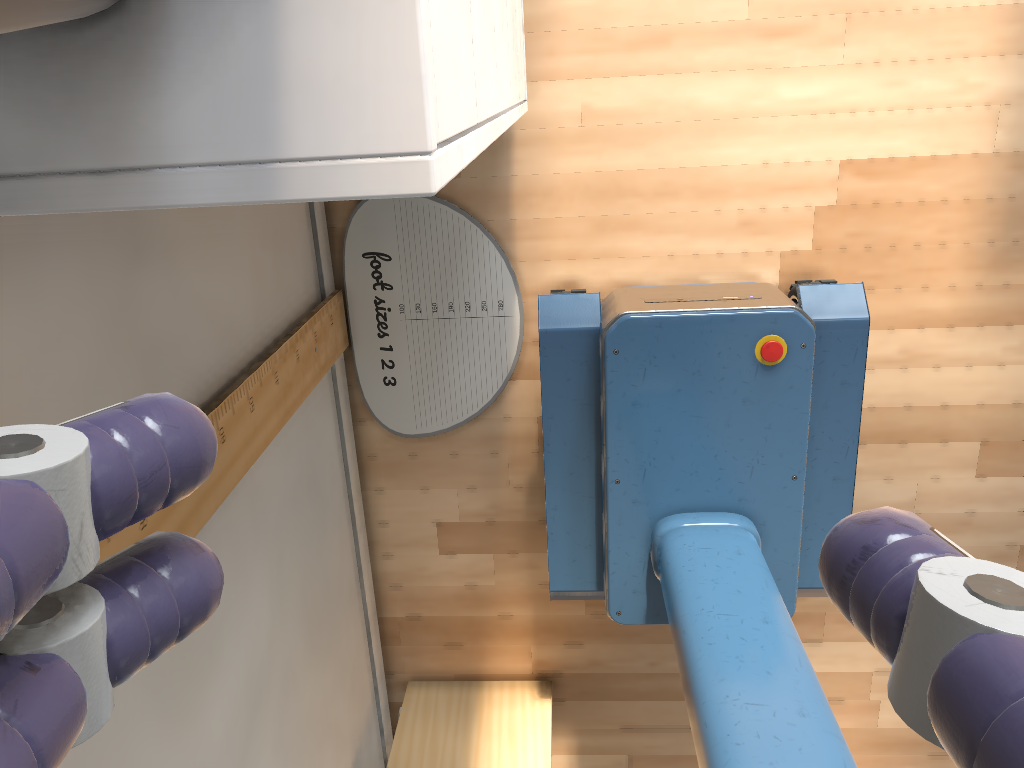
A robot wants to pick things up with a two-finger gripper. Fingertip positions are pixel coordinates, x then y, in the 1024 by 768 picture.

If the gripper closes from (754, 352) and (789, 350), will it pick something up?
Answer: Yes

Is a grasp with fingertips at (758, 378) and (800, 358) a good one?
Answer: No

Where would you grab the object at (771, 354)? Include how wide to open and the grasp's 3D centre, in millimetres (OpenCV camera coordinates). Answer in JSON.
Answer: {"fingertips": [[746, 360], [796, 339]], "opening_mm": 79, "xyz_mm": [391, -51, 1236]}

